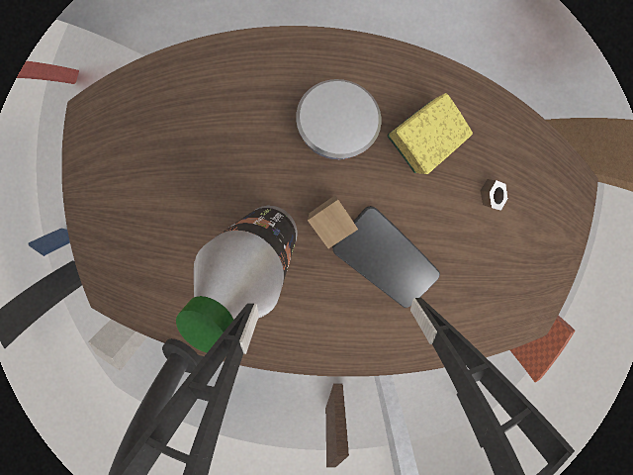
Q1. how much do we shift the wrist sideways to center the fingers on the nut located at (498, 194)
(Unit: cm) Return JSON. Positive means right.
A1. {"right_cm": 25.4}

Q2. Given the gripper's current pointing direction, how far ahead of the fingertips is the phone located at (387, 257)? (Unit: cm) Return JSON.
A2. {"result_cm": 14.4}

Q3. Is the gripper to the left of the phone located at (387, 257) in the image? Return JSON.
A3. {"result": true}

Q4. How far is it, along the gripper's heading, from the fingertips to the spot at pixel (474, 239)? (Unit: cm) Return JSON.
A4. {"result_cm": 15.0}

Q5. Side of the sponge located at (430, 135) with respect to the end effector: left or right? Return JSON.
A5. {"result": "right"}

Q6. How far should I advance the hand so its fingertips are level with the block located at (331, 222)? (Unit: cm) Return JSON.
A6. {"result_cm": 11.7}

